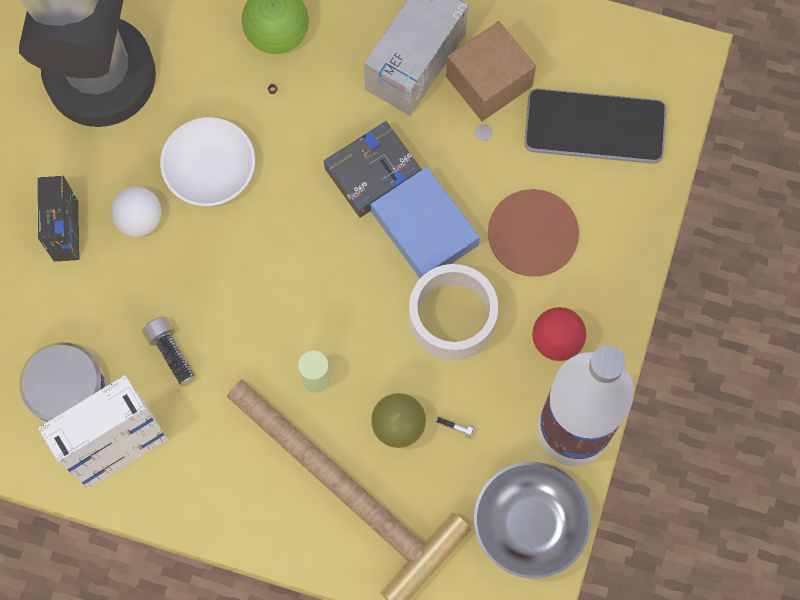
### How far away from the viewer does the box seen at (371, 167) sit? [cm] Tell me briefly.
Looks like 177 centimetres.

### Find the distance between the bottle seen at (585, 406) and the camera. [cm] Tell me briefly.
Approximately 150 centimetres.

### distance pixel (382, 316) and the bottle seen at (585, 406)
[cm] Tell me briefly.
About 32 centimetres, straight-line.

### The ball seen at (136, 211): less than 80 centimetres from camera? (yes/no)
no

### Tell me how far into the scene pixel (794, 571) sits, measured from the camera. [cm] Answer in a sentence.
I'd estimate 256 centimetres.

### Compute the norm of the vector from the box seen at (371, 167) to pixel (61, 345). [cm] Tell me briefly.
About 38 centimetres, straight-line.

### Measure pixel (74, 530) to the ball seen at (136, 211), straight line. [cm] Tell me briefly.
About 100 centimetres.

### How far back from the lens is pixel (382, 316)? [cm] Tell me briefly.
Maybe 175 centimetres.

